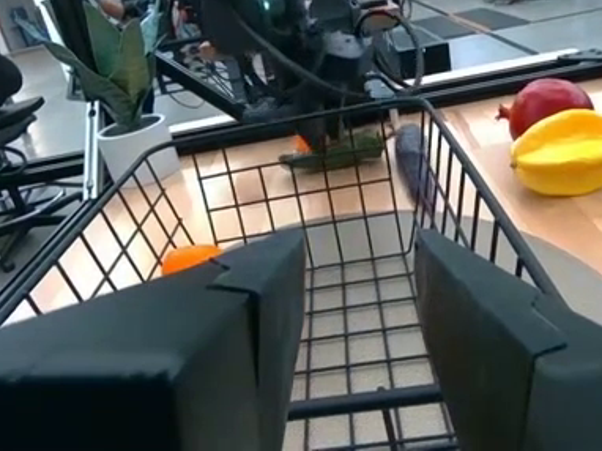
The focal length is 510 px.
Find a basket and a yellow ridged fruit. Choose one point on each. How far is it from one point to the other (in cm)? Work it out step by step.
Basket: at (366, 401), depth ≈ 15.8 cm
Yellow ridged fruit: at (572, 150), depth ≈ 43.5 cm
Gap in the image plane ≈ 22.1 cm
Depth gap = 43.5 - 15.8 = 27.7 cm
Total distance = √(gap in the image plane² + depth gap²) = √(22.1² + 27.7²) = 35.4 cm
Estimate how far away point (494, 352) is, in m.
0.06
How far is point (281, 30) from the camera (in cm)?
49.7
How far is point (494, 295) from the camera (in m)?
0.07
